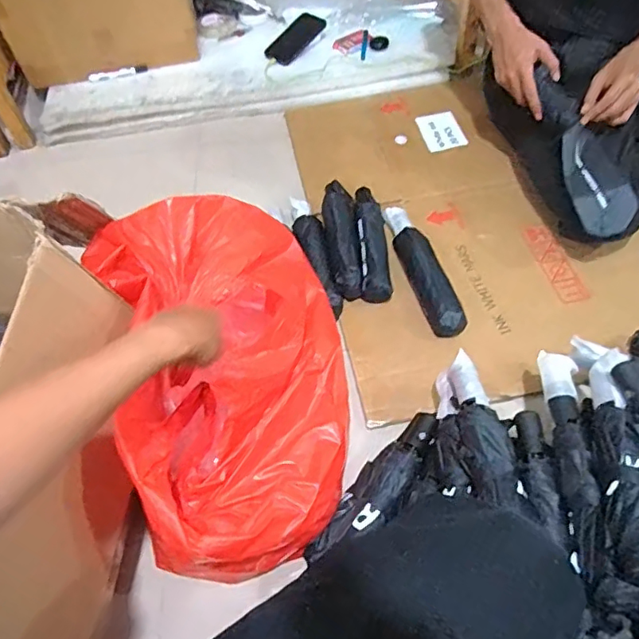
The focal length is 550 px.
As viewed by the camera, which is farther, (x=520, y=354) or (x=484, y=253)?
(x=484, y=253)

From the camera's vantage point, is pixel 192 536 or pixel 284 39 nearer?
pixel 192 536

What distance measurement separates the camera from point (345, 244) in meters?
1.002

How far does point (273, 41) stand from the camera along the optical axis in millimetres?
1390

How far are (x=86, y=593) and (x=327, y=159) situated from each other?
0.914 meters

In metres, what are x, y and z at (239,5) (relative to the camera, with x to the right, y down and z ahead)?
(-0.213, -0.834, 1.444)

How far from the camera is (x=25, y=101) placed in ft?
4.766

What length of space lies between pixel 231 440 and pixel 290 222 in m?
0.553

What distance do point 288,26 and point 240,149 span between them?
42.7 centimetres

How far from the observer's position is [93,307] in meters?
0.689

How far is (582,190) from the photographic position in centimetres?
92.4

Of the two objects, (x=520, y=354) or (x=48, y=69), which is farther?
(x=48, y=69)

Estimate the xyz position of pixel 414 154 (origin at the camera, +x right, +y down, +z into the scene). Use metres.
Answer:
(0.205, -0.357, 1.196)

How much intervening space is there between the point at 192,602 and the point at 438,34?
135.2 cm

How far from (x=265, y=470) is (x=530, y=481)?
0.331 meters

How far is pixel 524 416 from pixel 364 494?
240 mm

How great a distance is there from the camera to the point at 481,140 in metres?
1.210

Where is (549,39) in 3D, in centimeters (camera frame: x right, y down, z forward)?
(40.8, -49.7, 98.3)

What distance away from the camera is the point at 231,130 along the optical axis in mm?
1273

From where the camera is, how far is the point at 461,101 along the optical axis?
1.266 m

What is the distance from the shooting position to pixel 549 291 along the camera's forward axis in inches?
38.09

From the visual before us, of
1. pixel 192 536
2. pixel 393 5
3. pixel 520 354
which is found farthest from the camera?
pixel 393 5

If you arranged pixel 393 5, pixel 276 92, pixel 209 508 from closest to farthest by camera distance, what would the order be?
pixel 209 508
pixel 276 92
pixel 393 5
